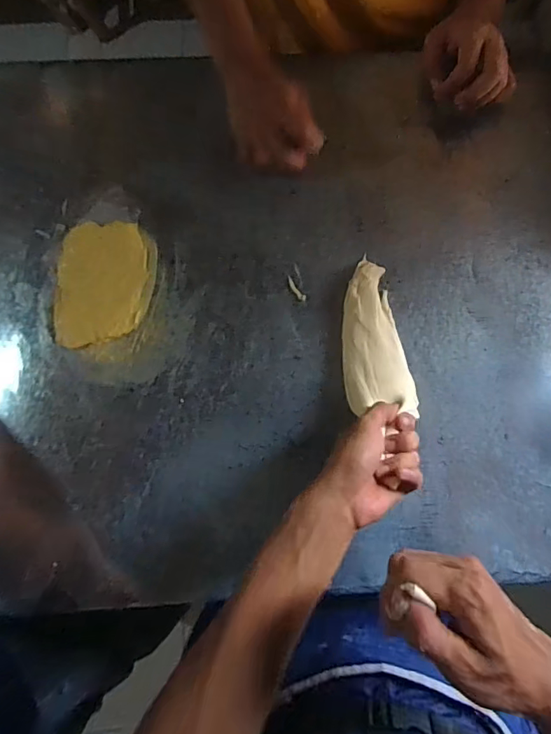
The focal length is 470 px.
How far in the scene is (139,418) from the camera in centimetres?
54.8

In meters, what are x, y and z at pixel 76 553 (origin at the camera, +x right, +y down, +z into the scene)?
(-0.187, 0.179, 0.540)

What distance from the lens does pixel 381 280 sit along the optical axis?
0.515 metres

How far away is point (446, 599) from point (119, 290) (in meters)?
0.445

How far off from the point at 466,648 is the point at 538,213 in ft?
1.448

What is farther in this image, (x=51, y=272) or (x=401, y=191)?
(x=51, y=272)

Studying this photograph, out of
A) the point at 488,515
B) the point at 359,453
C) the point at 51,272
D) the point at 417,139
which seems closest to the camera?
the point at 359,453

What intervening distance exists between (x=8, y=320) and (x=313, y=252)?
1.140 ft

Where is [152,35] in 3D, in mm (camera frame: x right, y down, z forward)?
(-463, -1311, 1798)

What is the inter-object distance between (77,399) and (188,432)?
125 millimetres

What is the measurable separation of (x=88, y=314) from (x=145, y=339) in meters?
0.068

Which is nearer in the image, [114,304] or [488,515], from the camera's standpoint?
[488,515]

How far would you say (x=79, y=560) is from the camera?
0.539 metres

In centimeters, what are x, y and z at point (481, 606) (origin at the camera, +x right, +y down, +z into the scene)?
(12.9, 14.4, 28.6)

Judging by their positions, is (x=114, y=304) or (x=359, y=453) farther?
(x=114, y=304)

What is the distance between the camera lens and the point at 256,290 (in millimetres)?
539

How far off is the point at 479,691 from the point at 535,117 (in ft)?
1.904

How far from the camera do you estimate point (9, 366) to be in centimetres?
57.8

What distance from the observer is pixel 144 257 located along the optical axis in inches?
22.05

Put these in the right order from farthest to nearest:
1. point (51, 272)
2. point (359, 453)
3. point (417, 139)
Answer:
point (51, 272), point (417, 139), point (359, 453)

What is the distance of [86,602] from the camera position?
1.741 ft

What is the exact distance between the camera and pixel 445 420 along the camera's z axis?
49.0 cm

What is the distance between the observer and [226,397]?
1.758ft
